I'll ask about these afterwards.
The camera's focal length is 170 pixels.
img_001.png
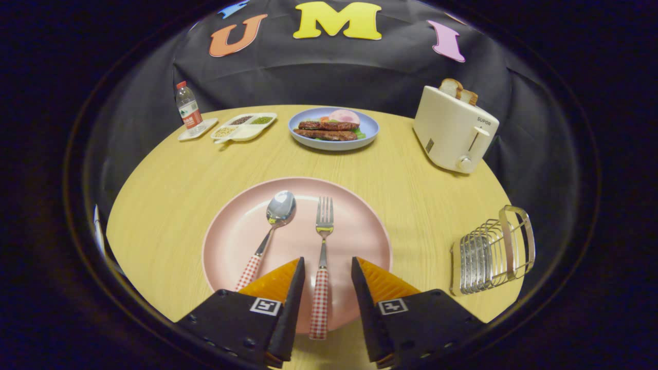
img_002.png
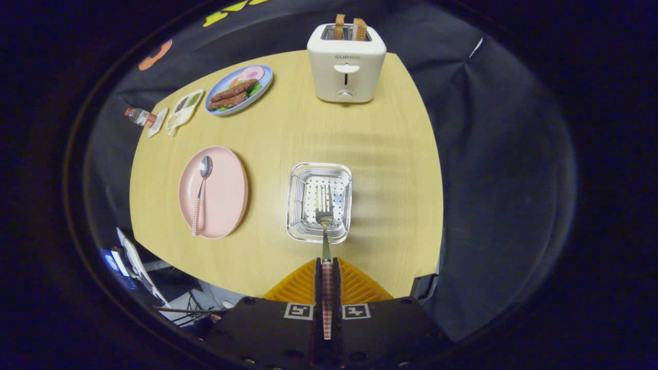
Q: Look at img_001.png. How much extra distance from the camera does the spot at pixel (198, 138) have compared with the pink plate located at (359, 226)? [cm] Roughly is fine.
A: 16 centimetres.
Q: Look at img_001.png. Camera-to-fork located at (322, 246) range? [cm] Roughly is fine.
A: 17 centimetres.
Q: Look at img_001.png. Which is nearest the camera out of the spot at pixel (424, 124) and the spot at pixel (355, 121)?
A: The spot at pixel (424, 124).
